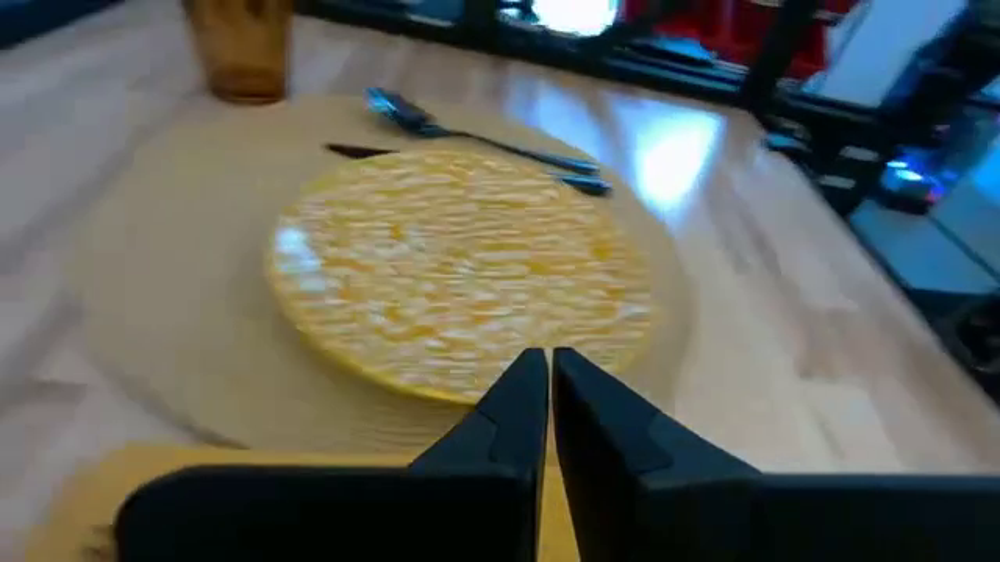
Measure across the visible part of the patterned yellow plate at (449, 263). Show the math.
True size: about 22.5 cm
Opposite edges: (267, 277), (647, 277)
Size in the image = 647 - 267 = 380 px
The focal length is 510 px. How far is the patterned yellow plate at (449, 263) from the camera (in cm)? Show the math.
Distance from the camera = focal length * true size / size in the image = 510 * 22.5 / 380 = 30.2 cm
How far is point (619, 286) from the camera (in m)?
0.318
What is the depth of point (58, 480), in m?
0.185
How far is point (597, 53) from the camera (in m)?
0.623
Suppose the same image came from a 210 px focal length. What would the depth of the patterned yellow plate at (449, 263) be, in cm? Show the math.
Distance from the camera = focal length * true size / size in the image = 210 * 22.5 / 380 = 12.4 cm
